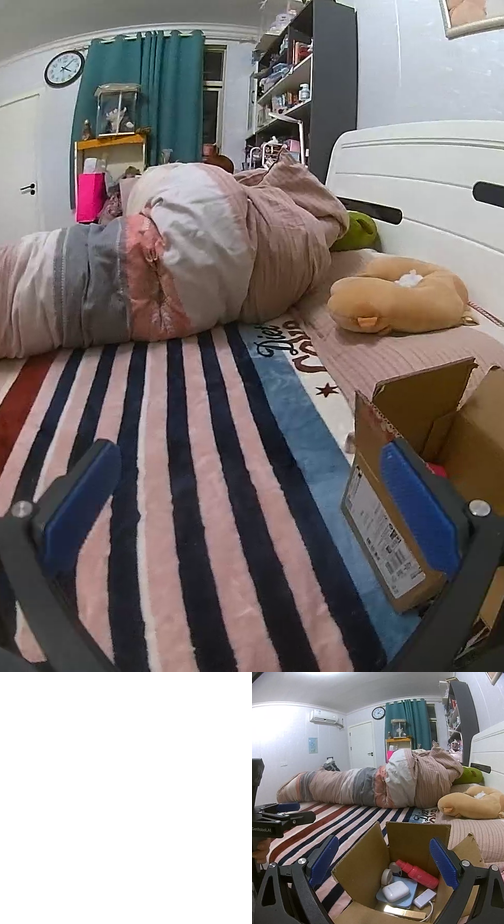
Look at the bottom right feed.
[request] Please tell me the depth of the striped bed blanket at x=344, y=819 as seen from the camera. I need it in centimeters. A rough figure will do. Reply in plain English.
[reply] Along the camera's viewing axis, the striped bed blanket at x=344, y=819 is 66 centimeters out.
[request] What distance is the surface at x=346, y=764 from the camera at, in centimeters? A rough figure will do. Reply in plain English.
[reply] From the lens, the surface at x=346, y=764 is about 359 centimeters away.
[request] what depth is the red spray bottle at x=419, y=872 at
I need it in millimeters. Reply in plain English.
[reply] The red spray bottle at x=419, y=872 lies at roughly 220 millimeters from the camera.
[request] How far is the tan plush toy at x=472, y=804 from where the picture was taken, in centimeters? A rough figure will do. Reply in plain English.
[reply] Looking through the camera, the tan plush toy at x=472, y=804 is about 34 centimeters away.
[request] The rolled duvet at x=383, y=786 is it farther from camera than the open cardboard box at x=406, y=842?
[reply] Yes.
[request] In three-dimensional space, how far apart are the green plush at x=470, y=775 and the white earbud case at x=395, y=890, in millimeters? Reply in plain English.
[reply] The green plush at x=470, y=775 and the white earbud case at x=395, y=890 are 804 millimeters apart.
